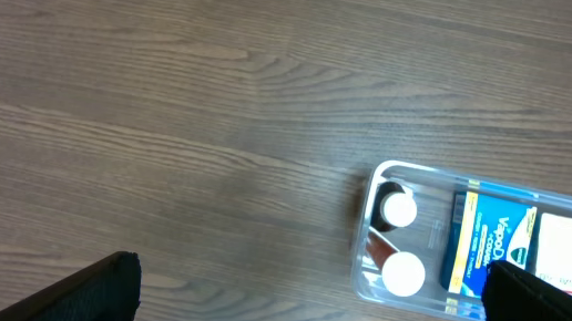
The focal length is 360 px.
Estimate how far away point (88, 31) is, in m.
0.441
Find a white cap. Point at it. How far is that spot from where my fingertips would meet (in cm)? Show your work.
Where the fingertips would meet: pixel (307, 273), depth: about 9.5 cm
White cap: pixel (404, 270), depth: about 28.6 cm
Ahead = object depth - fingertip depth = 28.6 - 9.5 = 19.1 cm
Right of the fingertips: about 7.5 cm
Down from the fingertips: about 6.6 cm
Straight-line distance = sqrt(ahead^2 + right^2 + down^2) = sqrt(19.1^2 + 7.5^2 + 6.6^2) = 21.6 cm
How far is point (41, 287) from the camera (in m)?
0.407
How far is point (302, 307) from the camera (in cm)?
41.4
